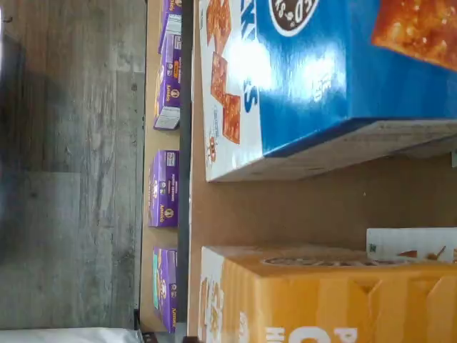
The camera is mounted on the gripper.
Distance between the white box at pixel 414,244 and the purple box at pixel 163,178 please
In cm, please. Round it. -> Approximately 54 centimeters.
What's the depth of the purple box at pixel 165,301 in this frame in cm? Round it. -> Approximately 77 centimeters.
